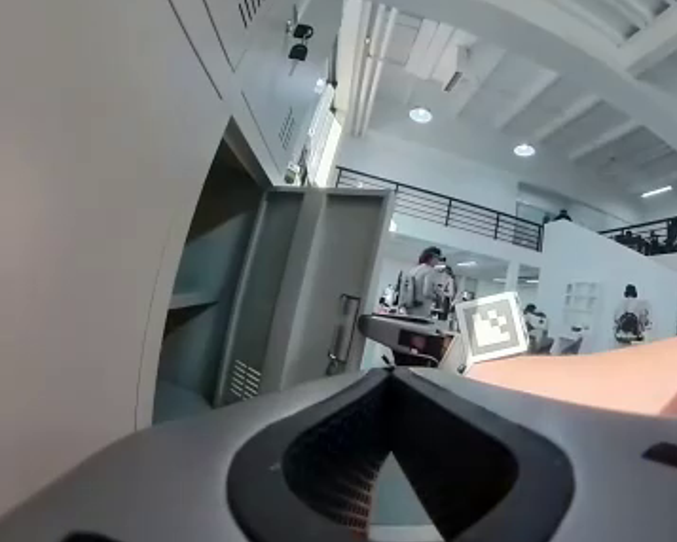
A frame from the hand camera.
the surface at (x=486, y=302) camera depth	27.9 cm
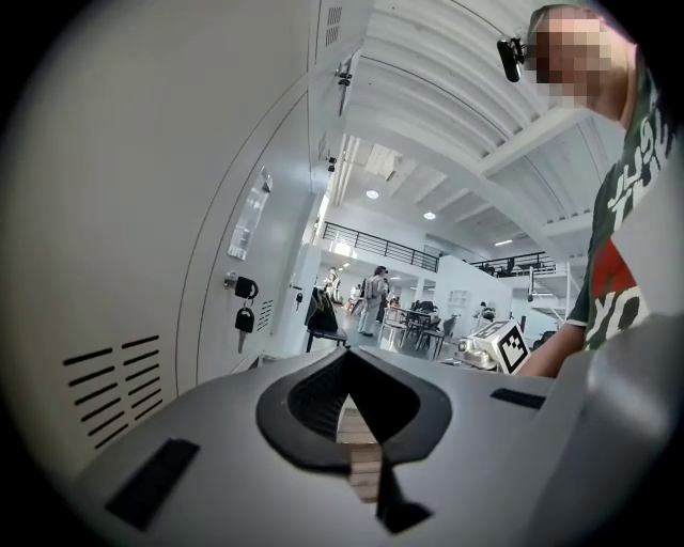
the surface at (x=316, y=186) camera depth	49.5 cm
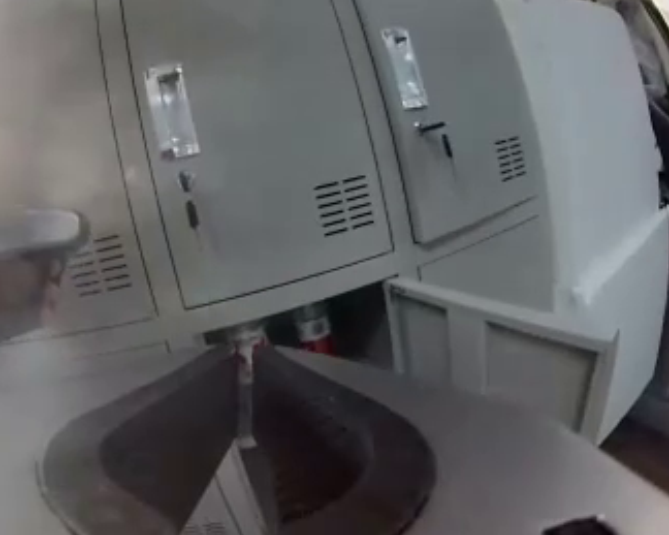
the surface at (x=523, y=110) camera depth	45.5 cm
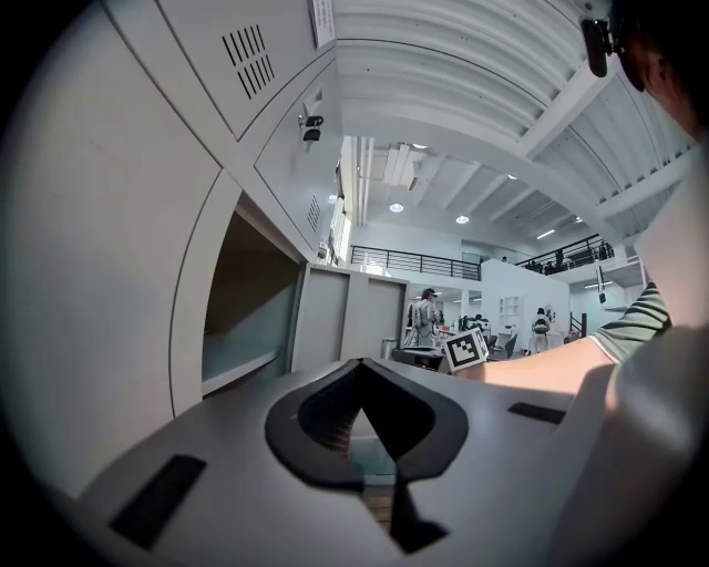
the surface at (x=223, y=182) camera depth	10.3 cm
